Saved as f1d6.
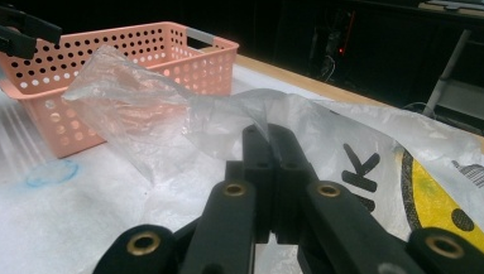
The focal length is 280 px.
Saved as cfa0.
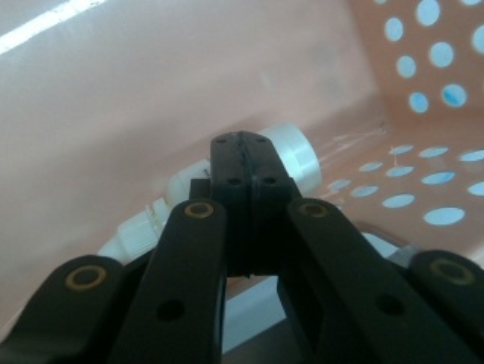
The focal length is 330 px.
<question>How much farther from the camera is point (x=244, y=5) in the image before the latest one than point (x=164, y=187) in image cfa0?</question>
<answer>133.1 cm</answer>
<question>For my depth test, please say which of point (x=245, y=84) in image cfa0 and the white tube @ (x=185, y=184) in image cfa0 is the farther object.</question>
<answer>point (x=245, y=84) in image cfa0</answer>
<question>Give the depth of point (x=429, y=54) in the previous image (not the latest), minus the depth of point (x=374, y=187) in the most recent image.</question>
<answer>130.4 cm</answer>
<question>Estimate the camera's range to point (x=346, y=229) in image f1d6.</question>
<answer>approximately 5.6 cm</answer>
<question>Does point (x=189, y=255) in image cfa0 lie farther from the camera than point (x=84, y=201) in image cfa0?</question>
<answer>nope</answer>
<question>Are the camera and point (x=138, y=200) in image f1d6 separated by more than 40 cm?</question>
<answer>nope</answer>
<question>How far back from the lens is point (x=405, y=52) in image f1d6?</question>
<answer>approximately 153.4 cm</answer>
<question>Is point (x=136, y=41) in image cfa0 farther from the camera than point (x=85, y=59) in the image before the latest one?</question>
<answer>nope</answer>
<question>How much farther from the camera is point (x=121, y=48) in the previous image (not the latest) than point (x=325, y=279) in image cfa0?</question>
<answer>44.3 cm</answer>
